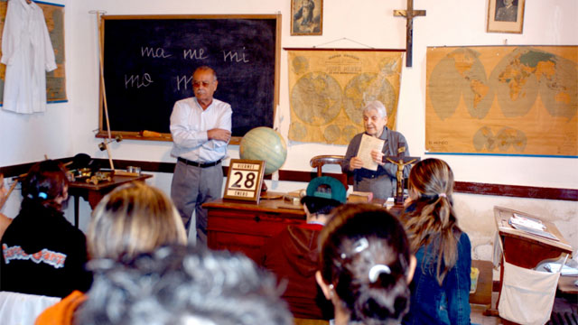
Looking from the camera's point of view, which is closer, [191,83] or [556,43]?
[556,43]

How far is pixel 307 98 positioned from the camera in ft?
17.0

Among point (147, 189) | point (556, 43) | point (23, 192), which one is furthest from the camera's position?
point (556, 43)

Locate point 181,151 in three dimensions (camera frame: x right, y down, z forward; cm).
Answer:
(-99, -10, 474)

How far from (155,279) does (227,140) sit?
12.0 ft

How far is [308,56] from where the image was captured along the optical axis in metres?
5.13

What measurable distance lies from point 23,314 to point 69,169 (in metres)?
3.48

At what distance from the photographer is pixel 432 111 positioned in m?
4.91

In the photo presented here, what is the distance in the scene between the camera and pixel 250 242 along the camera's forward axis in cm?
373

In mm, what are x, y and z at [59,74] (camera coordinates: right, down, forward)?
(-2452, -939, 5520)

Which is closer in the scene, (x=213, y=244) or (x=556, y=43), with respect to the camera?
(x=213, y=244)

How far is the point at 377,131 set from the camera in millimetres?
4289

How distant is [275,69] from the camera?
205 inches

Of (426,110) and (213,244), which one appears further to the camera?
(426,110)

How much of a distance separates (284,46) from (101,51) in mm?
2047

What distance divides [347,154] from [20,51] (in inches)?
126

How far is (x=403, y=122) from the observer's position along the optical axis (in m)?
4.98

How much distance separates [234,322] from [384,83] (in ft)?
14.2

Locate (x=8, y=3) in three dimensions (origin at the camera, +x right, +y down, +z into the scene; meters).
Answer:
(-2.58, -1.47, 4.77)

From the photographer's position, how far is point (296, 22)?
5121 millimetres

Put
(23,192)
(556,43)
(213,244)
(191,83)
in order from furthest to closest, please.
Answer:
(191,83) → (556,43) → (213,244) → (23,192)

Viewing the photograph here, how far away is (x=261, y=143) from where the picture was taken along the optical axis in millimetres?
4027

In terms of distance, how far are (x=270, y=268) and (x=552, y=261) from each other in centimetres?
222
